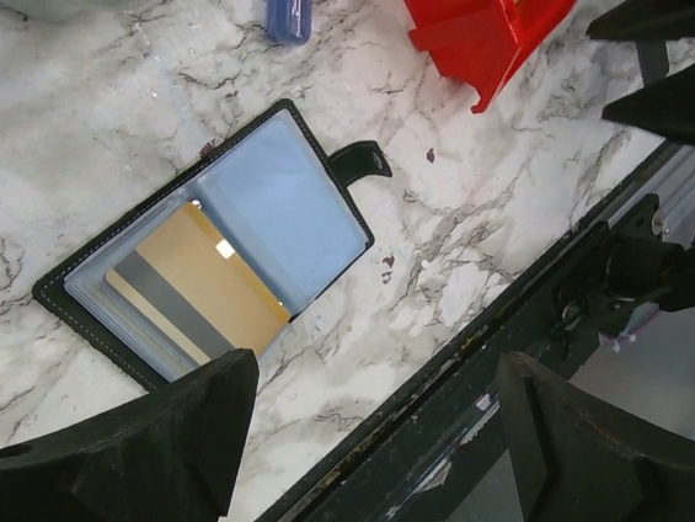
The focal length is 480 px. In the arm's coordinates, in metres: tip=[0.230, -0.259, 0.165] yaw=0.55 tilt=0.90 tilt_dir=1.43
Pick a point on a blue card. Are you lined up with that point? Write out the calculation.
Blue card: pixel (281, 203)
Going straight down, the gripper lands at: (226, 293)
Offset right in the picture: about 0.036 m
Offset up in the picture: about 0.045 m
Picture right, in the arm's axes = (cos(yaw), sin(yaw)) = (cos(0.55), sin(0.55)) = (0.853, 0.523)
Picture up, in the arm's axes = (-sin(yaw), cos(yaw)) = (-0.523, 0.853)
Move = offset right * picture right + offset up * picture up = 0.036 * (0.853, 0.523) + 0.045 * (-0.523, 0.853) = (0.007, 0.057) m
New position = tip + move = (0.230, -0.259) + (0.007, 0.057) = (0.237, -0.202) m
Distance to move = sqrt(0.007^2 + 0.057^2) = 0.057 m
Lined up (within 0.02 m)? 0.057 >= 0.02, so no
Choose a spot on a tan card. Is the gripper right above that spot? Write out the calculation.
Tan card: pixel (203, 277)
Going straight down, the gripper lands at: (226, 293)
Offset right in the picture: about -0.011 m
Offset up in the picture: about 0.010 m
Picture right, in the arm's axes = (cos(yaw), sin(yaw)) = (cos(0.55), sin(0.55)) = (0.853, 0.523)
Picture up, in the arm's axes = (-sin(yaw), cos(yaw)) = (-0.523, 0.853)
Move = offset right * picture right + offset up * picture up = -0.011 * (0.853, 0.523) + 0.010 * (-0.523, 0.853) = (-0.015, 0.003) m
New position = tip + move = (0.230, -0.259) + (-0.015, 0.003) = (0.215, -0.256) m
Distance to move = sqrt((-0.015)^2 + 0.003^2) = 0.015 m
Lined up (within 0.02 m)? 0.015 < 0.02, so yes
